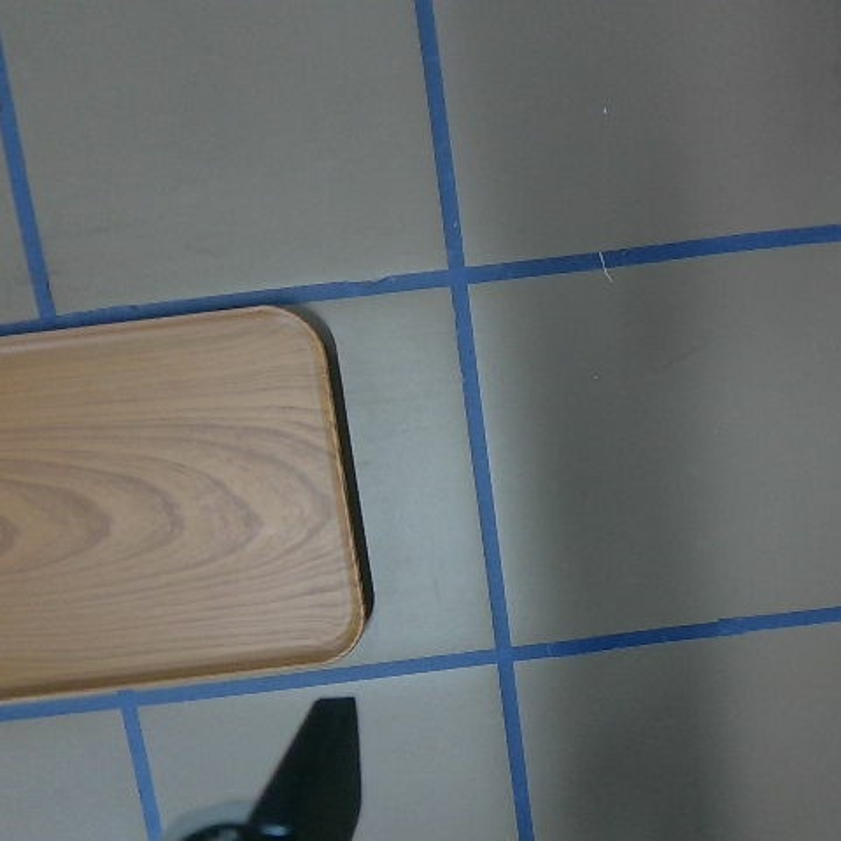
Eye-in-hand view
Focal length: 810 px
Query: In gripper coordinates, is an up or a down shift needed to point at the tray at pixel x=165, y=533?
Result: Down
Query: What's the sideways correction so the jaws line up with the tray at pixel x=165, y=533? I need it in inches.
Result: 9.5 inches left
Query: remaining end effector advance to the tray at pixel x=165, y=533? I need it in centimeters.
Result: Roughly 33.5 centimeters
